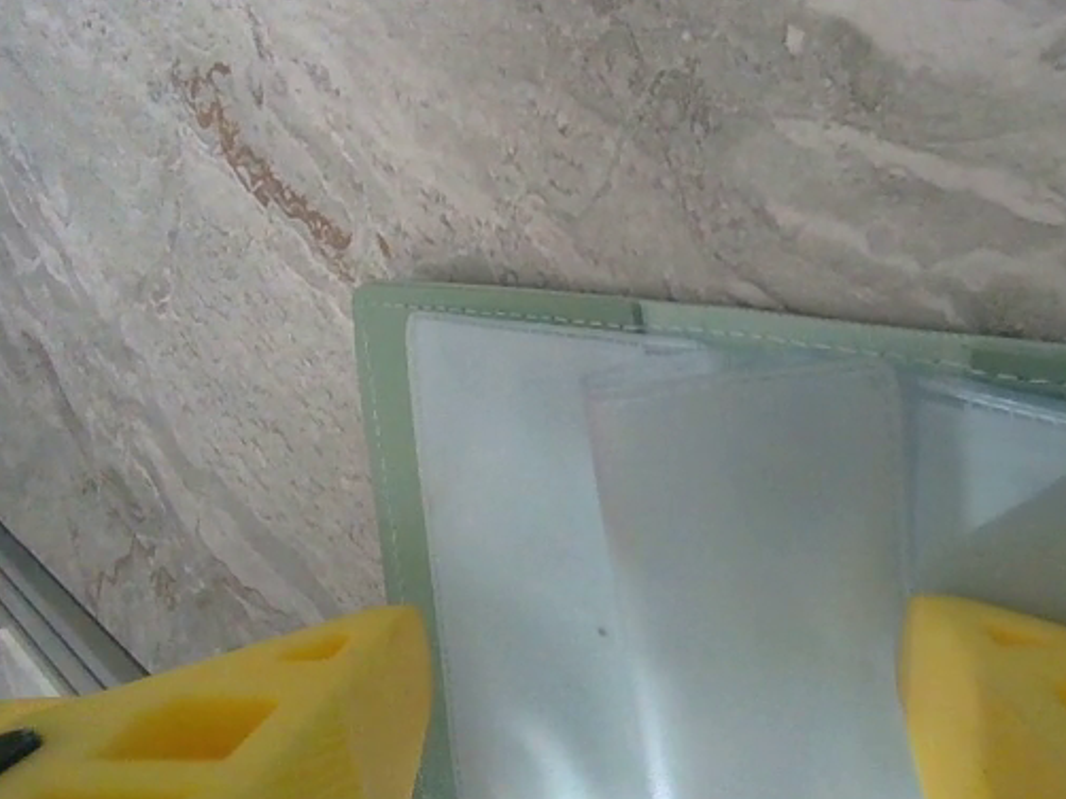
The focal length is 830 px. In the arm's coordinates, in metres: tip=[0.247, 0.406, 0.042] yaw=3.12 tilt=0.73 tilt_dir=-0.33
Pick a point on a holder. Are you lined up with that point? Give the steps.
Holder: pixel (504, 517)
Spot straight below the gripper: (753, 574)
Offset right in the picture ≈ -0.049 m
Offset up in the picture ≈ -0.007 m, after correcting for the viewing angle (in raw pixels, the point is above the landing spot)
Picture right, in the arm's axes = (cos(yaw), sin(yaw)) = (cos(3.12), sin(3.12)) = (-1.000, 0.022)
Picture up, in the arm's axes = (-sin(yaw), cos(yaw)) = (-0.022, -1.000)
Move = offset right × picture right + offset up × picture up = -0.049 × (-1.000, 0.022) + (-0.007) × (-0.022, -1.000) = (0.049, 0.006) m
Goal = tip + move = (0.247, 0.406) + (0.049, 0.006) = (0.296, 0.412) m
Length of the move = √(0.049² + 0.006²) = 0.049 m
Lined up (within 0.02 m)? 0.049 ≥ 0.02, so no
